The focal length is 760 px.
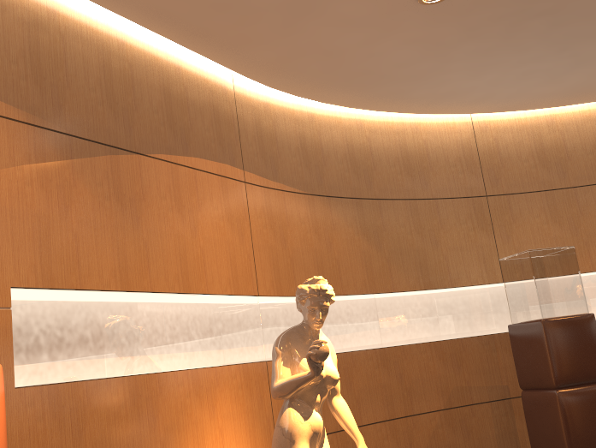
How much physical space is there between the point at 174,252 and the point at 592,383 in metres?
3.21

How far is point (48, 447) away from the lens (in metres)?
3.14

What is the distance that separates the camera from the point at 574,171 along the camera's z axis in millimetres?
6693

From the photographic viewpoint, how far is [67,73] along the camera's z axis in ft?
12.0

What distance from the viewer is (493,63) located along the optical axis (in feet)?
17.8

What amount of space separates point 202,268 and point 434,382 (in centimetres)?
246

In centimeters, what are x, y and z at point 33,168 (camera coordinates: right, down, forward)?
(-118, -25, 336)

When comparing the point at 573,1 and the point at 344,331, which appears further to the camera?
the point at 344,331

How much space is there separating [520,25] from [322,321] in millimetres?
2345

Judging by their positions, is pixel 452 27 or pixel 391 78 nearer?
pixel 452 27

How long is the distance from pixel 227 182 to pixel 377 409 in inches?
81.0

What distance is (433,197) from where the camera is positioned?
6.35 meters

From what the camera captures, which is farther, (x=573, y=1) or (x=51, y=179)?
(x=573, y=1)

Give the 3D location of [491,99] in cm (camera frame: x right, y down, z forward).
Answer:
(159, -102, 624)

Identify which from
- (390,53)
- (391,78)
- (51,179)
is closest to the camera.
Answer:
(51,179)

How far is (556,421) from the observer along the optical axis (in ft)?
17.6

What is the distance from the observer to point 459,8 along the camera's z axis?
14.6ft

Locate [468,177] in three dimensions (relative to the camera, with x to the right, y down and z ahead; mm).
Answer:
(1458, -398, 6522)

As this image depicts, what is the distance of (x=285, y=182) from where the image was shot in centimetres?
537

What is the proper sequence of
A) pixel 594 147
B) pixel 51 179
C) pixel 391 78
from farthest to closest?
pixel 594 147 → pixel 391 78 → pixel 51 179

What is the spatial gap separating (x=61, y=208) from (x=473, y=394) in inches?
152

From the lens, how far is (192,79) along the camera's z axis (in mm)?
4651

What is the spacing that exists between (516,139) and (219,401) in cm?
383
